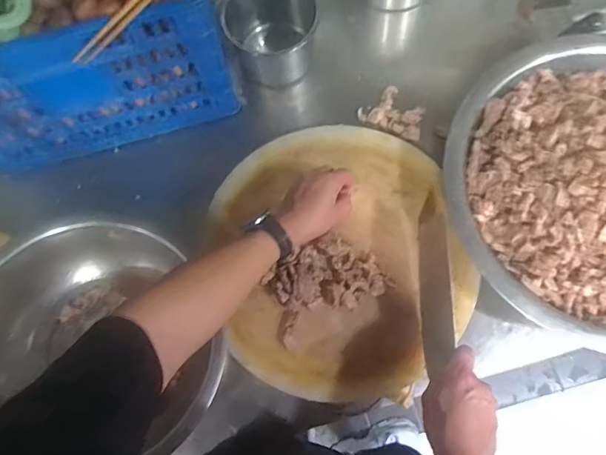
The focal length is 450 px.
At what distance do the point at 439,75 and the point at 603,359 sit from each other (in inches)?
41.02

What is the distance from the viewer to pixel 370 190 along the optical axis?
0.70m

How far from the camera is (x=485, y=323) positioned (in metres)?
0.66

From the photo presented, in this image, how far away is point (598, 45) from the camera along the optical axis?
65.6 cm

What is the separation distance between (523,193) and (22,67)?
669 millimetres

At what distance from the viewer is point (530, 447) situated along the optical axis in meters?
1.26

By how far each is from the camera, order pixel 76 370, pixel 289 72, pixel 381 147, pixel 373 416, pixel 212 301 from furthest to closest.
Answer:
pixel 373 416
pixel 289 72
pixel 381 147
pixel 212 301
pixel 76 370

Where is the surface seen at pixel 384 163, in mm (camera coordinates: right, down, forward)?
(126, -100, 697)

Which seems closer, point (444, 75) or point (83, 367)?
point (83, 367)

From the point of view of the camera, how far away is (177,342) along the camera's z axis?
448 millimetres

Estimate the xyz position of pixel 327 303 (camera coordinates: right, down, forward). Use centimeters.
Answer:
(3.6, 10.9, 64.1)

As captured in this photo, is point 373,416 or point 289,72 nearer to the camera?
point 289,72

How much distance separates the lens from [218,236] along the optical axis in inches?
26.75

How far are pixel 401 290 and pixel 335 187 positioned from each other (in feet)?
0.58

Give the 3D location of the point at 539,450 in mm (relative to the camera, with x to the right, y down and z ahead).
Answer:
(664, 625, 1257)

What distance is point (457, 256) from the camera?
25.37 inches

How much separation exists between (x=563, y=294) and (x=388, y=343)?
0.777 feet

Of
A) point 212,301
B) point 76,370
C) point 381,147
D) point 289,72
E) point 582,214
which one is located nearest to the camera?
point 76,370

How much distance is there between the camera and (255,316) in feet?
2.06

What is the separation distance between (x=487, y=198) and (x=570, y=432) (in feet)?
3.39

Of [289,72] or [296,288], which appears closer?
[296,288]

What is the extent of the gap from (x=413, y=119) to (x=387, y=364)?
15.83 inches

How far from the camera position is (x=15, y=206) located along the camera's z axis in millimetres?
807
